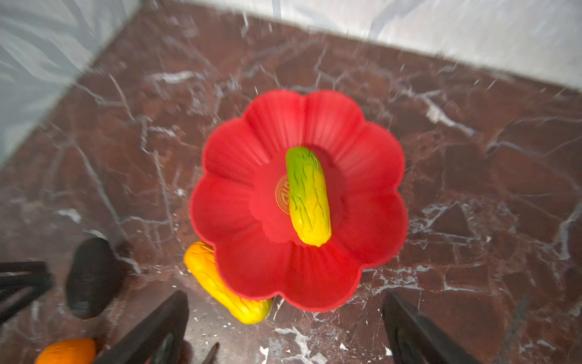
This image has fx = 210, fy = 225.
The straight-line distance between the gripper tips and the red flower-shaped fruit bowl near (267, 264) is 0.155 metres.
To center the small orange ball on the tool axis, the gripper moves 0.243 metres left and 0.179 metres down.
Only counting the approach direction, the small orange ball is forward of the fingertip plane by 0.068 metres.
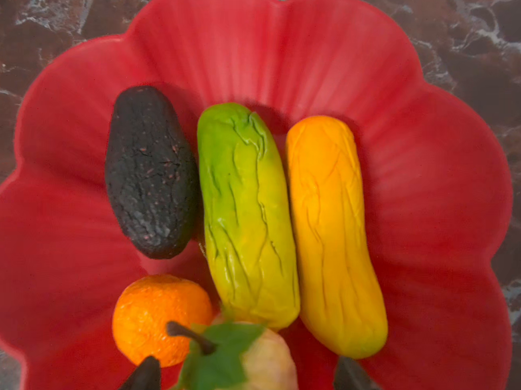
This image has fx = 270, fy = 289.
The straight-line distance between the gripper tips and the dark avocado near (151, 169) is 0.094 metres.
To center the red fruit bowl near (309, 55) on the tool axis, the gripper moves 0.041 metres right and 0.094 metres up.
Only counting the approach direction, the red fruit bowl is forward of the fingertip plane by 0.123 metres.
